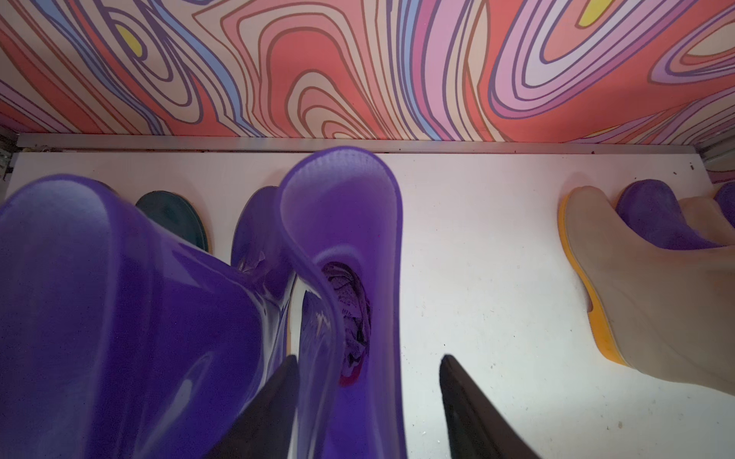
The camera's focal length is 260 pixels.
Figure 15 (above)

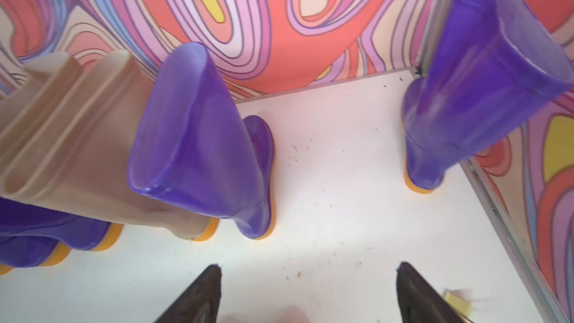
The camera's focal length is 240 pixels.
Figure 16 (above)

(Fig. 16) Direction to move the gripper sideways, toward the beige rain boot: left.
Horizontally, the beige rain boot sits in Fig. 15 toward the right.
